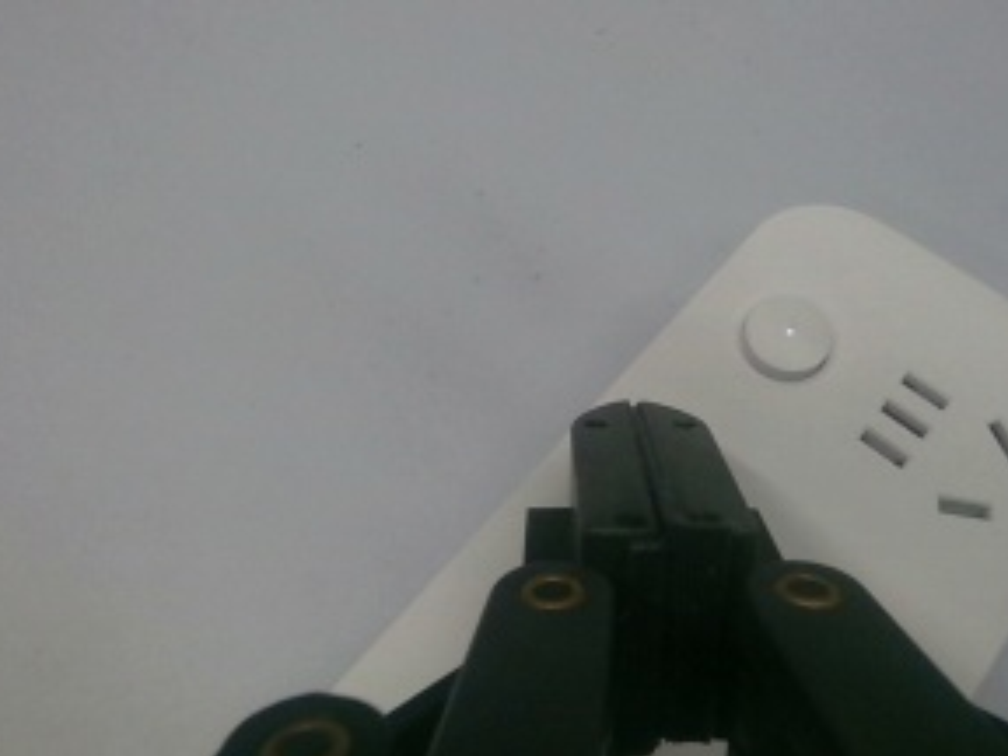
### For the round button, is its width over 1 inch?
no

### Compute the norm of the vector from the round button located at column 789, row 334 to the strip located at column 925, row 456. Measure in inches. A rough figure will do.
1 inch

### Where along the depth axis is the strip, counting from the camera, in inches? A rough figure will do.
4 inches

